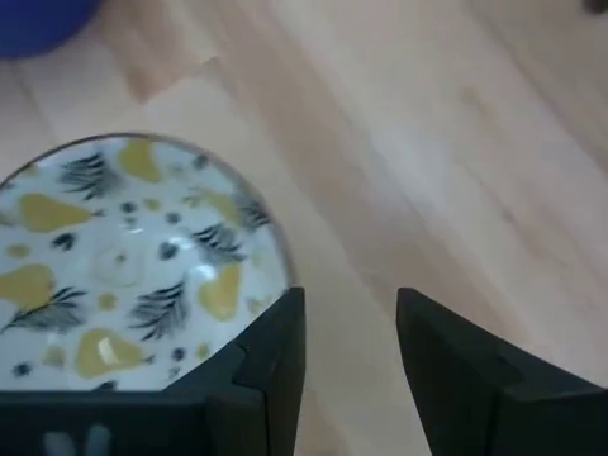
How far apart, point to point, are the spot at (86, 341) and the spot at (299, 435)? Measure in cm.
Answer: Measured point to point, the spot at (86, 341) and the spot at (299, 435) are 9.5 centimeters apart.
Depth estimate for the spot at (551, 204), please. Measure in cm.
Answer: The spot at (551, 204) appears at a camera distance of 16.1 centimeters.
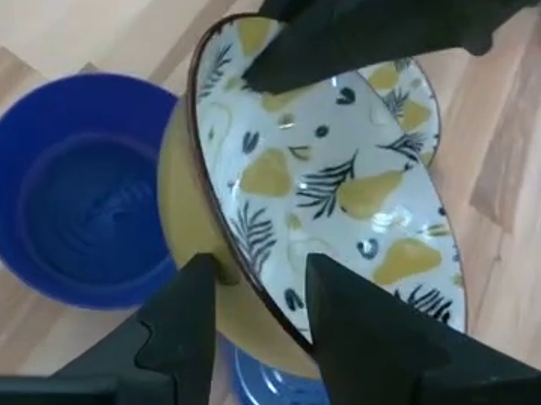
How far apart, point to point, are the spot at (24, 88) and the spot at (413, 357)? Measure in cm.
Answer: Measured point to point, the spot at (24, 88) and the spot at (413, 357) are 26.9 centimeters apart.
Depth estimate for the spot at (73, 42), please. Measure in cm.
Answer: The spot at (73, 42) appears at a camera distance of 28.6 centimeters.
